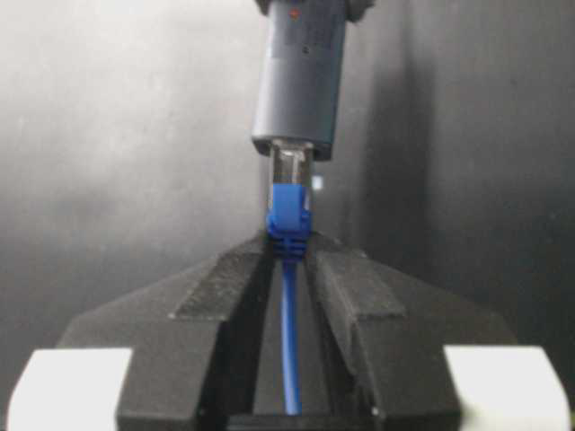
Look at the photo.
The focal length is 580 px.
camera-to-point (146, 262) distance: 235 millimeters
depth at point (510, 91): 244 millimeters
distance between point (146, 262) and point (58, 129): 74 millimeters
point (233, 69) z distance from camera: 258 millimeters
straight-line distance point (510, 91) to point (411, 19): 53 millimeters
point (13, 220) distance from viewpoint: 244 millimeters
